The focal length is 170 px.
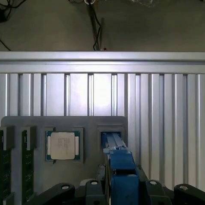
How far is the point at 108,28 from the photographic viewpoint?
111.5 centimetres

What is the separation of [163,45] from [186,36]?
0.566ft

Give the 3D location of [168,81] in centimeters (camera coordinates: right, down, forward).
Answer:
(11.1, -3.5, 28.0)

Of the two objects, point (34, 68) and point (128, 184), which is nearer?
point (128, 184)

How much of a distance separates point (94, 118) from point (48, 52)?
0.13 m

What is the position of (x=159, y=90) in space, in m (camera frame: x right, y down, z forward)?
(0.095, -0.020, 0.280)

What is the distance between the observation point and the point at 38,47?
3.669 feet

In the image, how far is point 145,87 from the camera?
28.0 cm

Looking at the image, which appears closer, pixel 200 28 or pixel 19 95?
pixel 19 95

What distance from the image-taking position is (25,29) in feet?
3.69

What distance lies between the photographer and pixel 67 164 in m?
0.27

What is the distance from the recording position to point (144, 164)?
273 millimetres

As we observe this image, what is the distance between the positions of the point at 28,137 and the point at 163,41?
1096 mm

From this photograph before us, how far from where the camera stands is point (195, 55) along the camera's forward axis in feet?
0.92

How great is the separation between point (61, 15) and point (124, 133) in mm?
1109

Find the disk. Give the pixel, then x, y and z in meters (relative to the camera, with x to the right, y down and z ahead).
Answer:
(121,164), at (0.013, 0.041, 0.109)

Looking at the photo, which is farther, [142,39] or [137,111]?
[142,39]

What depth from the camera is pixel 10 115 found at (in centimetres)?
28.1
